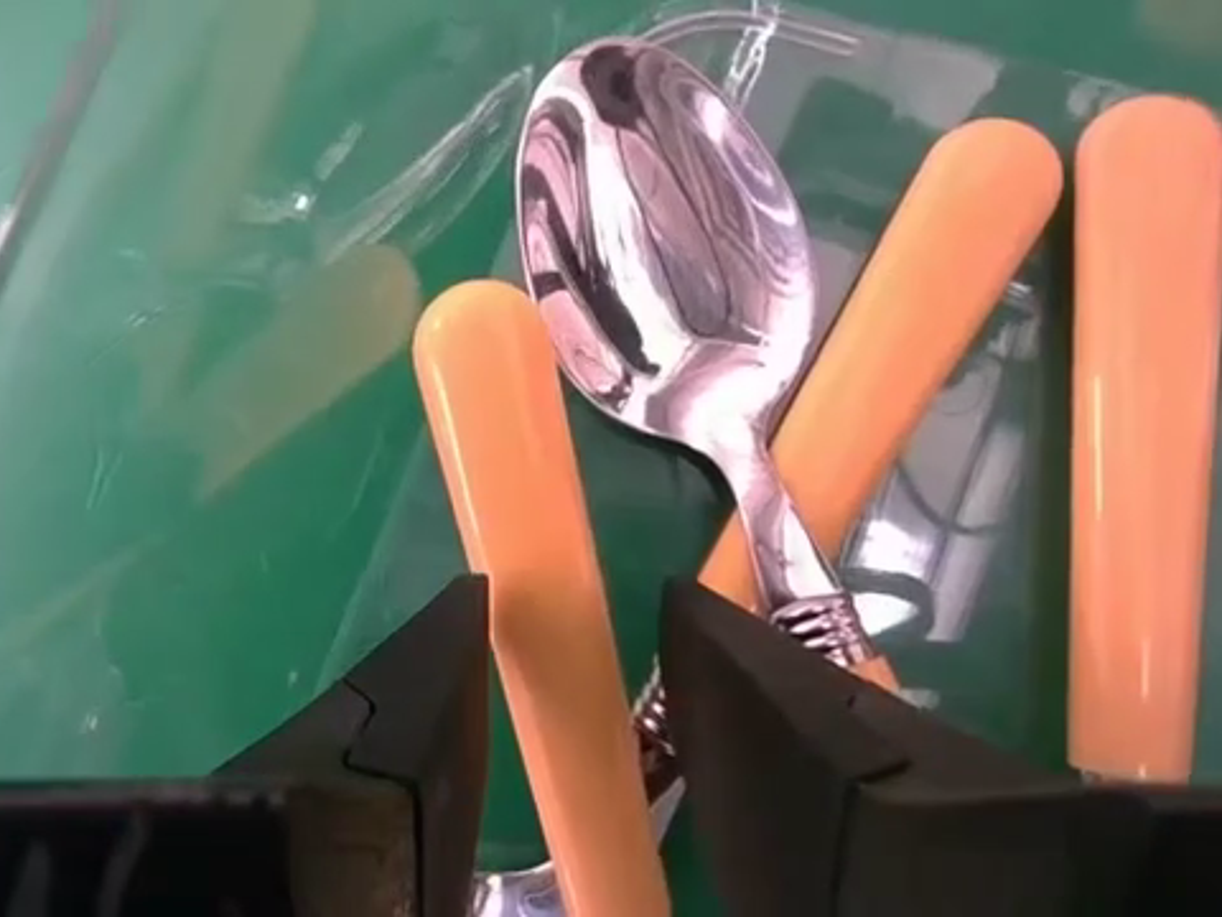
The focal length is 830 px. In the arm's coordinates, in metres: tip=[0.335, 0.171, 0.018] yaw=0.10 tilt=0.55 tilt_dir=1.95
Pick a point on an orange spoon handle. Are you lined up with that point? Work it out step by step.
Orange spoon handle: pixel (520, 510)
Where the gripper would land: (580, 610)
Offset right in the image ≈ -0.009 m
Offset up in the image ≈ 0.014 m
Image right, in the arm's axes = (cos(yaw), sin(yaw)) = (cos(0.10), sin(0.10)) = (0.995, 0.100)
Image up, in the arm's axes = (-sin(yaw), cos(yaw)) = (-0.100, 0.995)
Move = offset right × image right + offset up × image up = -0.009 × (0.995, 0.100) + 0.014 × (-0.100, 0.995) = (-0.010, 0.013) m
Goal = tip + move = (0.335, 0.171) + (-0.010, 0.013) = (0.325, 0.184) m
Distance to move = √((-0.010)² + 0.013²) = 0.016 m
Lined up (within 0.02 m)? 0.016 < 0.02, so yes
